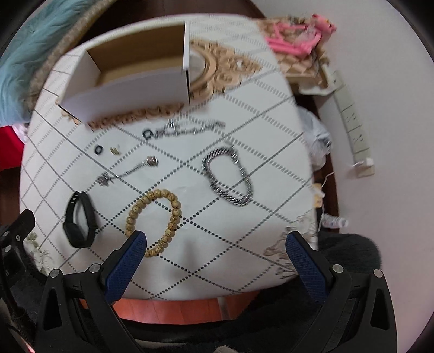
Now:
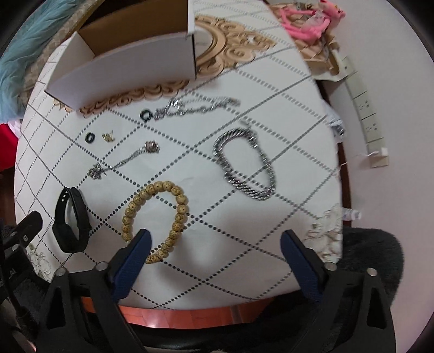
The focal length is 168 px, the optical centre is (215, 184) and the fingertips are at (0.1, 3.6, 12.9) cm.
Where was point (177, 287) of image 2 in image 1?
[170, 278]
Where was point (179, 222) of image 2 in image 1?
[173, 223]
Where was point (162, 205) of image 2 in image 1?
[160, 209]
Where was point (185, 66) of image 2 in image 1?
[180, 94]
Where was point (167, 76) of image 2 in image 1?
[165, 101]
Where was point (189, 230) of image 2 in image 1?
[181, 229]
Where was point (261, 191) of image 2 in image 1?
[240, 199]
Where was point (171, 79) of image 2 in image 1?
[169, 103]
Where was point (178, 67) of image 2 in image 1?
[175, 94]
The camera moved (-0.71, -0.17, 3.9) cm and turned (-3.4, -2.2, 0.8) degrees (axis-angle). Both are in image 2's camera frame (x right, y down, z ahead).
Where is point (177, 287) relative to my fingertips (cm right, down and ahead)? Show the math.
Same point in image 1: (170, 278)
Lens distortion: large, but it has little effect on this depth
Corrected for the turn = (170, 278) rotated by (3.4, 2.2, -0.8) degrees = (179, 265)
Disparity in y = 265 − 287 = -22 px
Pixels from centre = 265 − 184 = 81 px
Depth = (focal length × move down − pixels from centre × move ahead) ÷ disparity = (168 × (-0.17) − 81 × 3.9) ÷ (-22) = (-28.56 − 315.9) ÷ (-22) = -344.46 ÷ (-22) = 15.7 cm
Right of the camera ≈ -4.2 cm
Down from the camera ≈ 11.3 cm
From the fingertips = (right, down, depth) − fingertips = (-4.2, 11.3, 15.7) − (0.1, 3.6, 12.9) = (-4.3, 7.7, 2.8) cm
Would the fingertips close on that exact spot? no
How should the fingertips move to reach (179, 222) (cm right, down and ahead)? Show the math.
Same point in image 1: (173, 223)
Lens distortion: small
Corrected for the turn = (173, 223) rotated by (3.4, 2.2, -0.8) degrees = (181, 213)
Disparity in y = 213 − 222 = -9 px, too small to triangulate
Estimated depth ≈ 15.3 cm
Right of the camera ≈ -3.4 cm
Down from the camera ≈ 3.6 cm
From the fingertips = (right, down, depth) − fingertips = (-3.4, 3.6, 15.3) − (0.1, 3.6, 12.9) = (-3.5, 0.0, 2.4) cm
Would the fingertips close on that exact spot? no
